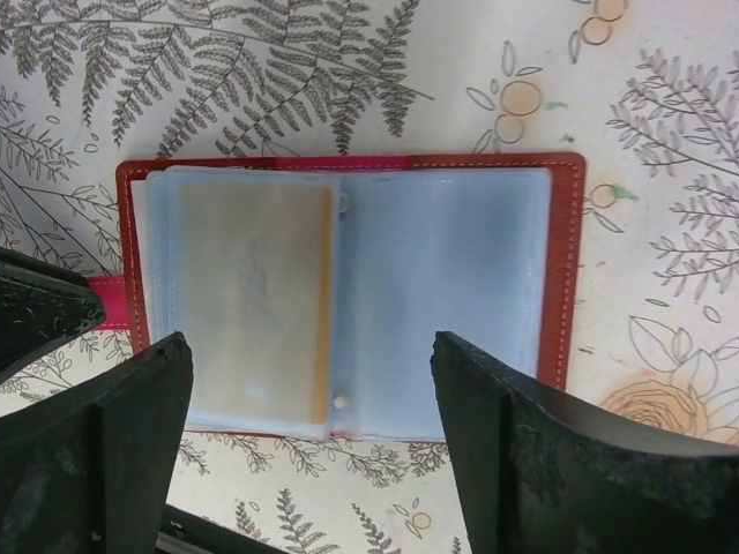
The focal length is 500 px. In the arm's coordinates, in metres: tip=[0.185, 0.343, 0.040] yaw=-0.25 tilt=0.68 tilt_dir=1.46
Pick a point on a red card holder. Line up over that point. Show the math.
Red card holder: pixel (562, 162)
Where the gripper would land: (319, 322)
Offset right in the image ~ 0.078 m
Offset up in the image ~ 0.054 m
Image right, in the arm's axes = (cos(yaw), sin(yaw)) = (cos(-0.25), sin(-0.25)) = (0.969, -0.247)
Image up, in the arm's axes = (-sin(yaw), cos(yaw)) = (0.247, 0.969)
Move = offset right * image right + offset up * image up = 0.078 * (0.969, -0.247) + 0.054 * (0.247, 0.969) = (0.089, 0.033) m
Goal = tip + move = (0.185, 0.343) + (0.089, 0.033) = (0.274, 0.376) m
Length of the move = sqrt(0.089**2 + 0.033**2) = 0.095 m
Lined up already (within 0.02 m)? 0.095 >= 0.02, so no
